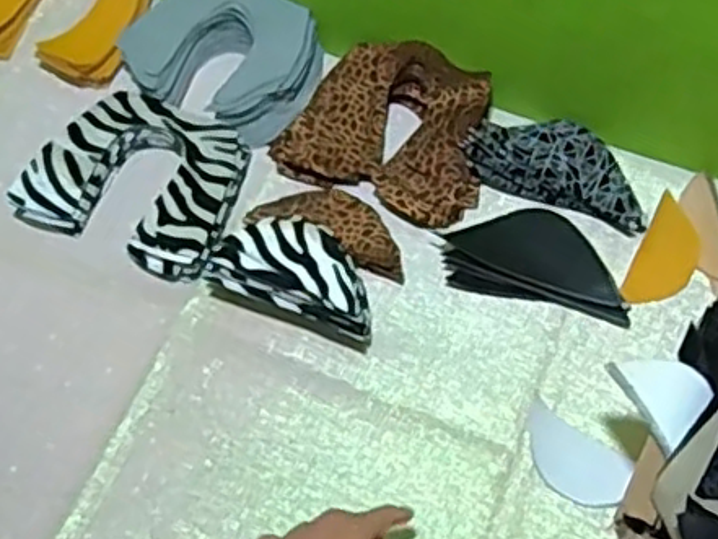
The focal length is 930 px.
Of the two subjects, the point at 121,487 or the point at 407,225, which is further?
the point at 407,225

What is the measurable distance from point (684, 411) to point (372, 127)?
35.1 cm

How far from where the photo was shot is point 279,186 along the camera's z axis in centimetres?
74.0

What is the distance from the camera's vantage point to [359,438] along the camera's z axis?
63.8 cm

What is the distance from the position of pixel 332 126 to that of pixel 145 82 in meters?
0.166

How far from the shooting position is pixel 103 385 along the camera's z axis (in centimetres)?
67.1

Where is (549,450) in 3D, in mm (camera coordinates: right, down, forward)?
(130, 123, 630)

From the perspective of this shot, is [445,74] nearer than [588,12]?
No

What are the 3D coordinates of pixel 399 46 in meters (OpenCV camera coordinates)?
(0.034, -0.185, 0.763)

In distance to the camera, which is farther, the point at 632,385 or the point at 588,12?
the point at 588,12

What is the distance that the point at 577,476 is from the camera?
0.617 meters

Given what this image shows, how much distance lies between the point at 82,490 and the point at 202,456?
0.079 meters

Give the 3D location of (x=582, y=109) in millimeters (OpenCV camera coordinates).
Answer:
(182, -130, 743)

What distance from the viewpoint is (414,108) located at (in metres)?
0.780

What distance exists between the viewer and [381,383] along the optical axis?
658mm

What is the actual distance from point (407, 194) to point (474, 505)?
0.783ft

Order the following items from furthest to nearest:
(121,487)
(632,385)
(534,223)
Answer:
1. (534,223)
2. (121,487)
3. (632,385)

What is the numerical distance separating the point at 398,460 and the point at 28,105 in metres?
0.431

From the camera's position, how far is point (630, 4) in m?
0.650

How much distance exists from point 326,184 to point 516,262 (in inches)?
6.39

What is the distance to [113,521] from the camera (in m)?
0.620

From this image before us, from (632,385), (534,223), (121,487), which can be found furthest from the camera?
(534,223)

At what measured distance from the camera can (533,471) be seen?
626mm
